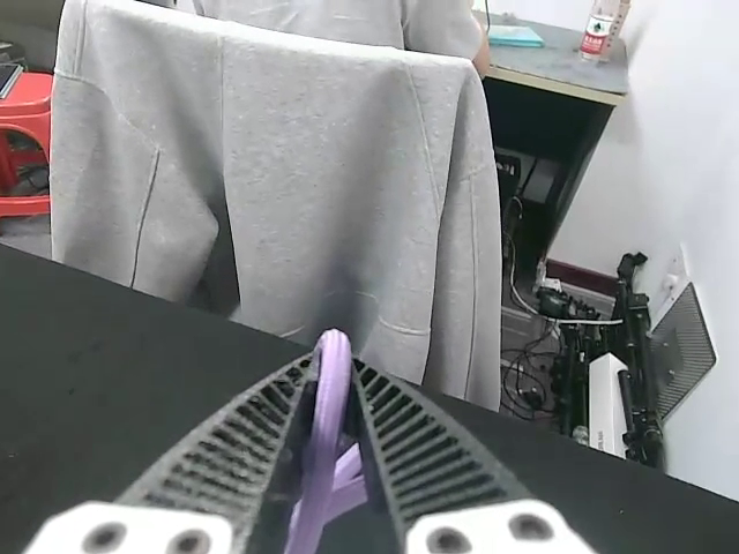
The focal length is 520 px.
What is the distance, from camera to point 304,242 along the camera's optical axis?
0.638 metres

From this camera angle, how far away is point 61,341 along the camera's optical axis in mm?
494

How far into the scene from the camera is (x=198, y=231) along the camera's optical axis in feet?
2.156

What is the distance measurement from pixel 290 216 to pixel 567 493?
15.84 inches

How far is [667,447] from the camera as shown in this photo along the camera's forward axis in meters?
1.112

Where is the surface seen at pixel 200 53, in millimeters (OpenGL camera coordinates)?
(-164, 221, -531)

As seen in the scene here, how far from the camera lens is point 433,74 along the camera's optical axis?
20.07 inches

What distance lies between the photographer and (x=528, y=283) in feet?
5.561

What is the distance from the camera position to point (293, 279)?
0.668 metres

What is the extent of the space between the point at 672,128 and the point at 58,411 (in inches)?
60.71

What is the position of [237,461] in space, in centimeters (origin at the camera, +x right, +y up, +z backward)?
(-2.2, -3.4, -9.3)

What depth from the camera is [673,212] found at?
54.82 inches

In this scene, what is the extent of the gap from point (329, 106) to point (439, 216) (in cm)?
16.6

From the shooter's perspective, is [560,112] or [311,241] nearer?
[311,241]

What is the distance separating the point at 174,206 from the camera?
0.642 m

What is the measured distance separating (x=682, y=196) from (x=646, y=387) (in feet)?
1.696

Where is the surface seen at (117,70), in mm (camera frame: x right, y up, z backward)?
(-264, 217, -565)

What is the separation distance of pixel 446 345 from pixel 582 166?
1098 mm

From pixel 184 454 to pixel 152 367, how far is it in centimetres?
42.8

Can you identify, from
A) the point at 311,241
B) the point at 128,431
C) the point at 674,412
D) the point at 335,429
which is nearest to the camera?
the point at 335,429

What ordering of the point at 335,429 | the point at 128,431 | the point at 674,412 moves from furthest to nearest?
the point at 674,412
the point at 128,431
the point at 335,429

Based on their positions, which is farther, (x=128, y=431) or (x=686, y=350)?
(x=686, y=350)

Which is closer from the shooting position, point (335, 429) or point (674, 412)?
point (335, 429)
